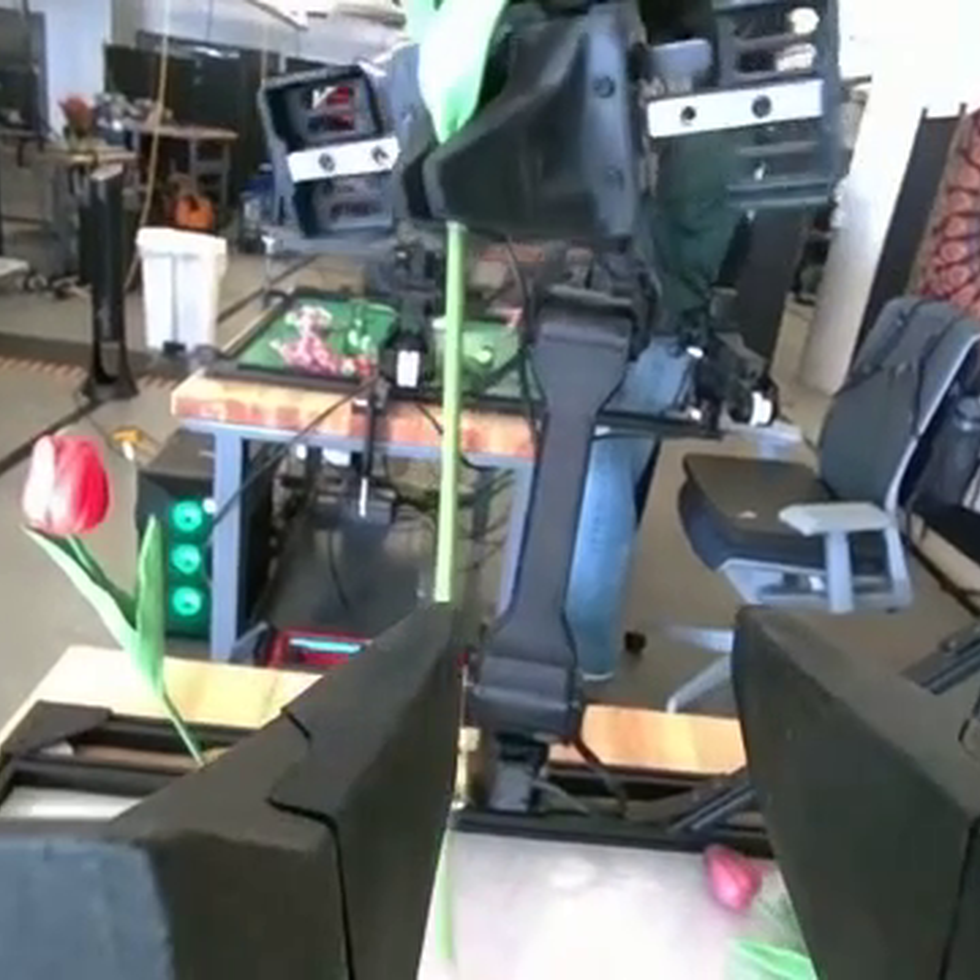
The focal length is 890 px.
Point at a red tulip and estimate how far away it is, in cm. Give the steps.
Position in the image: (66, 499)
Opposite edges: (65, 436), (65, 534)
Span in the image = 534 - 436 = 98 px
True span ≈ 4.7 cm
Depth = focal length · true span / span in the image = 890 · 4.7 / 98 = 42.7 cm
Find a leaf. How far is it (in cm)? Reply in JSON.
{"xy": [145, 616], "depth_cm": 45.3}
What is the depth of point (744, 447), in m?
2.638
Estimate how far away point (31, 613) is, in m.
2.357
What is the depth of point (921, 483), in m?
2.090
